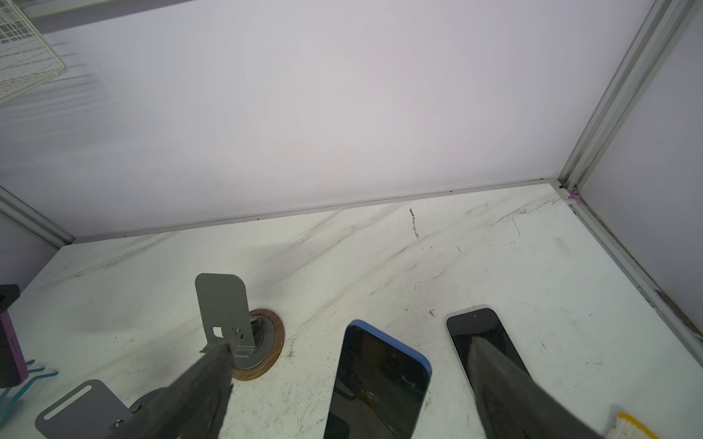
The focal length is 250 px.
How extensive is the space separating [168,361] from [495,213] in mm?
598

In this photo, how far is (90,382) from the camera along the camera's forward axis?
0.870ft

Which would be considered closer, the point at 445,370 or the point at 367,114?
the point at 445,370

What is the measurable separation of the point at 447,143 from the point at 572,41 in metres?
0.205

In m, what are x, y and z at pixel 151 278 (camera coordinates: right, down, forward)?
(-0.388, 0.118, 0.487)

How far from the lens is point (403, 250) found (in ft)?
1.442

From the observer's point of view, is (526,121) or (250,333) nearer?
(250,333)

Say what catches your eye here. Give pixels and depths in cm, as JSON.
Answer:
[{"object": "blue-edged phone", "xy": [380, 380], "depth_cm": 19.4}]

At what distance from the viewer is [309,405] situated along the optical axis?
0.314 metres

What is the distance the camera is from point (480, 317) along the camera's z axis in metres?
0.340

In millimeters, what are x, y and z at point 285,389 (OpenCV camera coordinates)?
(-83, 219, 330)

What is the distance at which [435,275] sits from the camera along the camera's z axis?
400 mm

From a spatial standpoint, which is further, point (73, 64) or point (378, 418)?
point (73, 64)

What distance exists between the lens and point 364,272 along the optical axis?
0.424 m

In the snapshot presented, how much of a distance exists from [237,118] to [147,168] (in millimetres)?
231

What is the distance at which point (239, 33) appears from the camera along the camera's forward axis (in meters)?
0.342

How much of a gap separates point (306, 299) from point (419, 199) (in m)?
0.290

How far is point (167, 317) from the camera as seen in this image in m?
0.427
